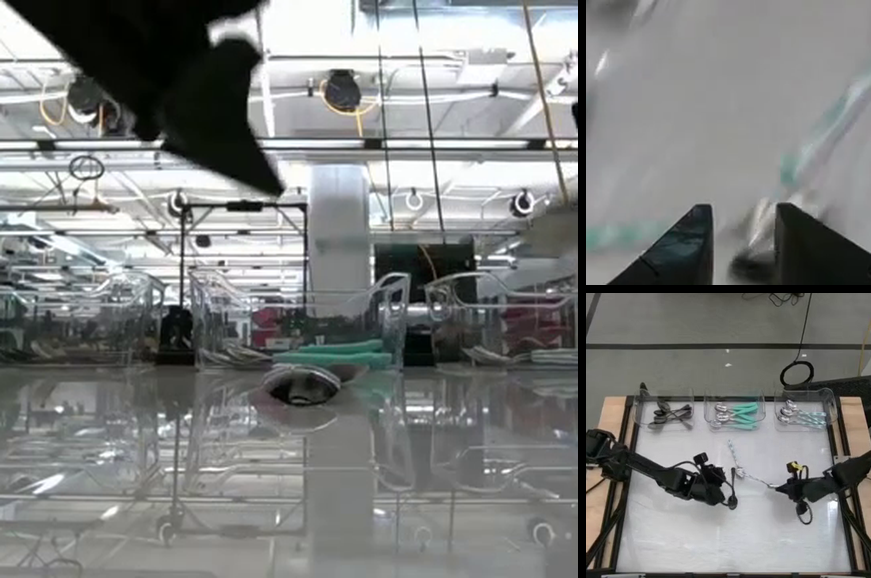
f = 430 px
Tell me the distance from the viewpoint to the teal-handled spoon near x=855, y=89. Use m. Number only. 0.29
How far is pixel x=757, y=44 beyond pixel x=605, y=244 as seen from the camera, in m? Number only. 0.06
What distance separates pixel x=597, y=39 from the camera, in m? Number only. 0.43
